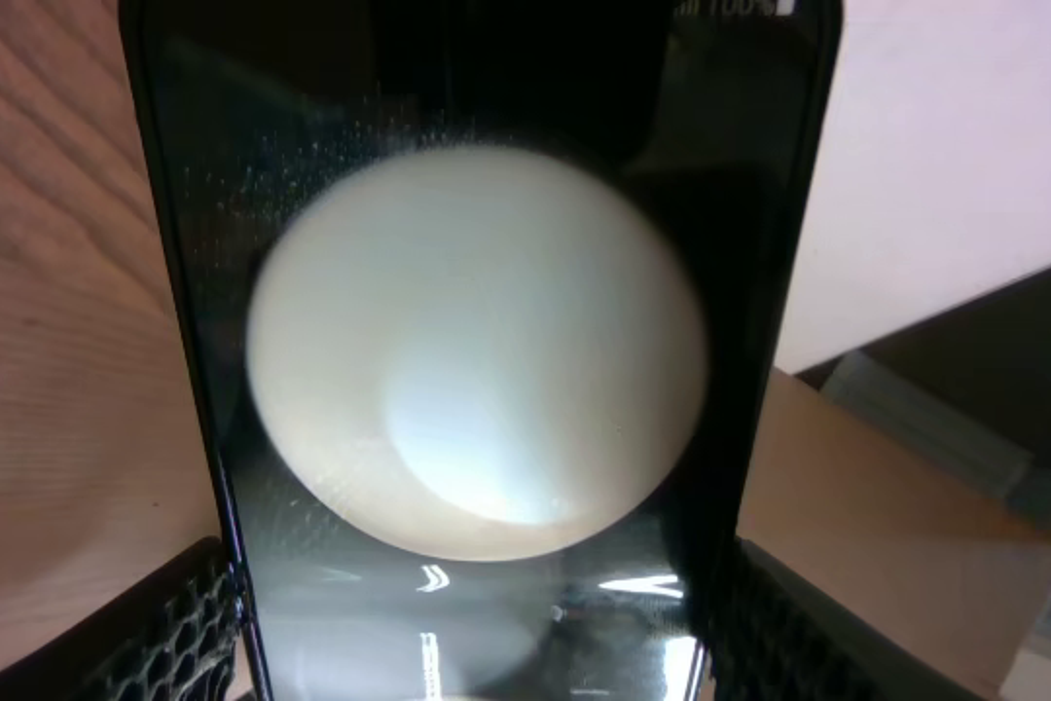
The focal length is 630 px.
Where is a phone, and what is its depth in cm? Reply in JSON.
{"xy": [666, 94], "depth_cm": 6.4}
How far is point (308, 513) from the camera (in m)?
0.086
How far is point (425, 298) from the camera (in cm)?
7.3
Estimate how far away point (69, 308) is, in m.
0.215
